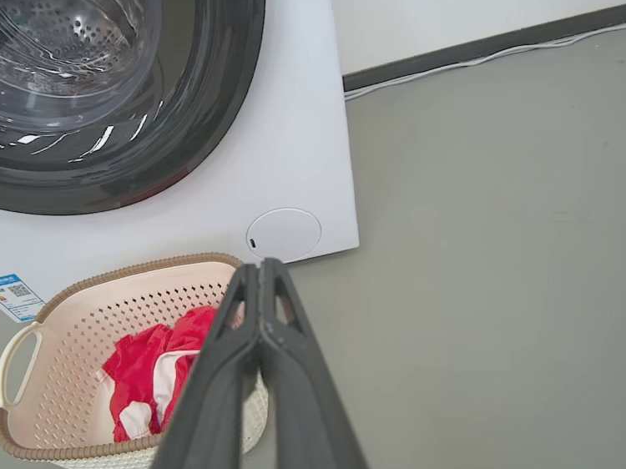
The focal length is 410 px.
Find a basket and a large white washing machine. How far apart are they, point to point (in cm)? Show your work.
Basket: at (55, 423), depth ~ 51.9 cm
Large white washing machine: at (55, 63), depth ~ 47.7 cm
Offset in the image plane ~ 43.9 cm
Depth offset = 51.9 - 47.7 = 4.2 cm
Straight-line distance = sqrt(offset in the image plane**2 + depth offset**2) = sqrt(43.9**2 + 4.2**2) = 44.1 cm
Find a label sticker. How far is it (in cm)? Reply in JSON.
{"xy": [3, 288], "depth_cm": 69.7}
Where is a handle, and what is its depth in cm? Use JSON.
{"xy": [32, 327], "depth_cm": 55.5}
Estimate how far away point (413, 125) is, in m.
0.81
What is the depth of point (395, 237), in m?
0.66
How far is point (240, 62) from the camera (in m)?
0.44
